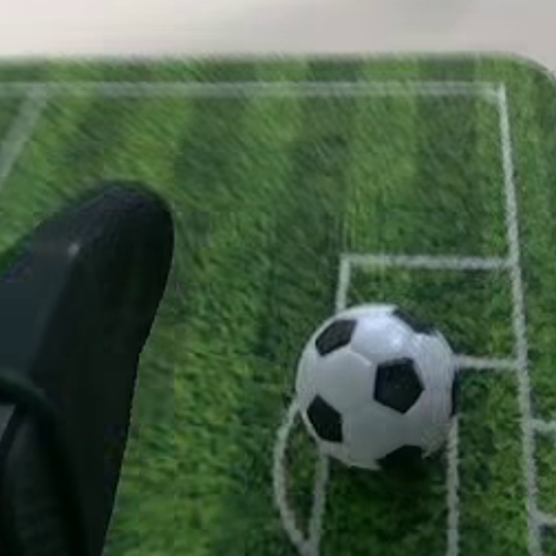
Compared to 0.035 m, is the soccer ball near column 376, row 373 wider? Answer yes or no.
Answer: No
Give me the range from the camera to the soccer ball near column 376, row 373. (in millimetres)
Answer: 122 mm
